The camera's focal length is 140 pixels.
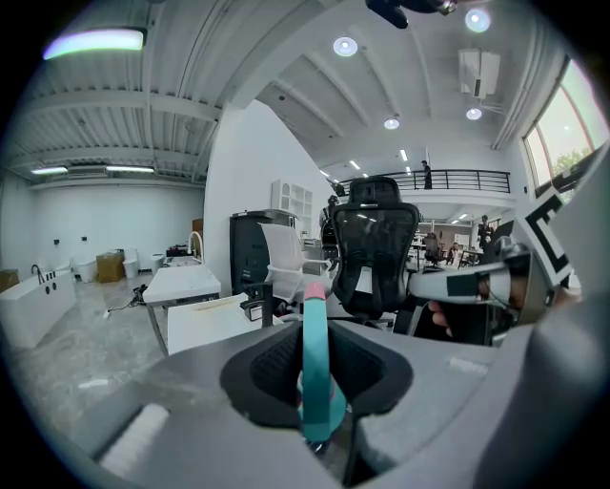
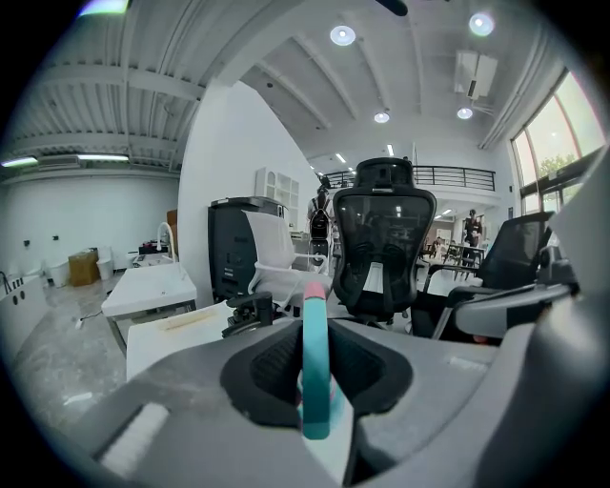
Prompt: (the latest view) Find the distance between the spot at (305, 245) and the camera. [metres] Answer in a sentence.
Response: Relative to the camera, the spot at (305, 245) sits at a depth of 2.30 m.

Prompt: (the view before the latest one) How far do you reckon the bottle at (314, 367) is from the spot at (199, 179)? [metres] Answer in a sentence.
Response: The distance separating the bottle at (314, 367) and the spot at (199, 179) is roughly 4.89 m.

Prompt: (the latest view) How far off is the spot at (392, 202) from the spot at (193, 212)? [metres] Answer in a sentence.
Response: A string stretched from the spot at (193, 212) to the spot at (392, 202) would measure 1.53 m.

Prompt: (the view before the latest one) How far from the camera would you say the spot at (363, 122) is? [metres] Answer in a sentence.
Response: The picture puts the spot at (363, 122) at a depth of 4.21 m.

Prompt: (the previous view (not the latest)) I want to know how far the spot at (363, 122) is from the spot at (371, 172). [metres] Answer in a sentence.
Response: In the real scene, the spot at (363, 122) and the spot at (371, 172) are separated by 2.21 m, point to point.

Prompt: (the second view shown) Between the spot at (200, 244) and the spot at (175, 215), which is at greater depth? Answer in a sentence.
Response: Of the spot at (200, 244) and the spot at (175, 215), the one farther from the camera is the spot at (175, 215).

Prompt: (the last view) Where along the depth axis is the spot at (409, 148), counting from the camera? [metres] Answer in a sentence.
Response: From where the picture was taken, the spot at (409, 148) is about 4.46 m away.

